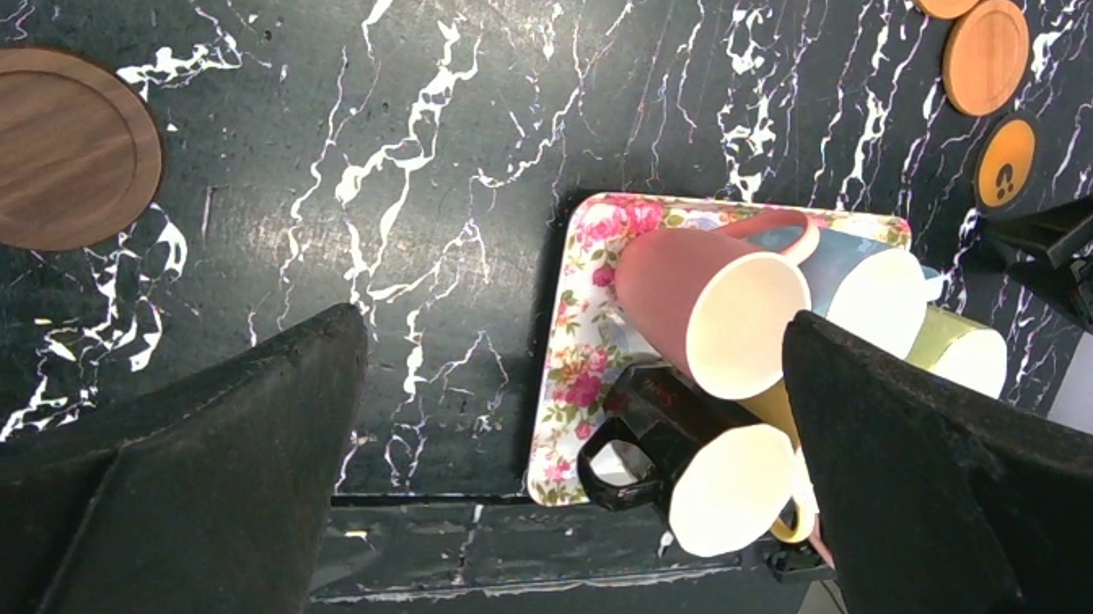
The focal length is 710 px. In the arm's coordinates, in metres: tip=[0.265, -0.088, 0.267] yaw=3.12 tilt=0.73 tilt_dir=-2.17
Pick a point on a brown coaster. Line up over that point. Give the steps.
Brown coaster: at (36, 155)
Going straight down, the gripper lands at: (364, 147)
Error right in the picture: about -0.140 m
Error up in the picture: about 0.007 m
Picture right, in the arm's axes = (cos(yaw), sin(yaw)) = (cos(3.12), sin(3.12)) = (-1.000, 0.022)
Picture up, in the arm's axes = (-sin(yaw), cos(yaw)) = (-0.022, -1.000)
Move = error right * picture right + error up * picture up = -0.140 * (-1.000, 0.022) + 0.007 * (-0.022, -1.000) = (0.140, -0.010) m
New position = tip + move = (0.265, -0.088) + (0.140, -0.010) = (0.405, -0.098) m
Distance to move = sqrt(0.140^2 + (-0.010)^2) = 0.140 m
Lined up before the move (within 0.02 m)? 0.140 >= 0.02, so no
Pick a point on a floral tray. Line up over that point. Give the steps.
Floral tray: at (593, 344)
Going straight down, the gripper lands at: (364, 147)
Error right in the picture: about 0.133 m
Error up in the picture: about -0.137 m
Picture right, in the arm's axes = (cos(yaw), sin(yaw)) = (cos(3.12), sin(3.12)) = (-1.000, 0.022)
Picture up, in the arm's axes = (-sin(yaw), cos(yaw)) = (-0.022, -1.000)
Move = error right * picture right + error up * picture up = 0.133 * (-1.000, 0.022) + (-0.137) * (-0.022, -1.000) = (-0.130, 0.140) m
New position = tip + move = (0.265, -0.088) + (-0.130, 0.140) = (0.135, 0.052) m
Distance to move = sqrt((-0.130)^2 + 0.140^2) = 0.191 m
Lined up before the move (within 0.02 m)? 0.191 >= 0.02, so no
